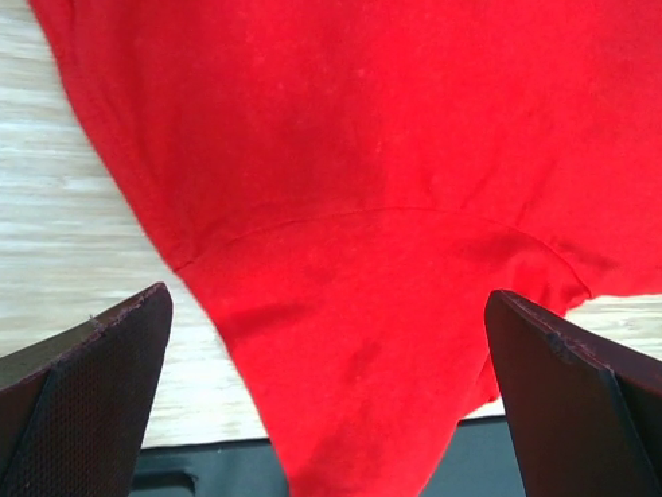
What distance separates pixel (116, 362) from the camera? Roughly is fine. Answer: 11 centimeters, roughly.
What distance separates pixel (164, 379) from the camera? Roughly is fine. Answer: 23 centimeters, roughly.
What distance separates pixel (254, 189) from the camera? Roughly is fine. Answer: 21 centimeters, roughly.
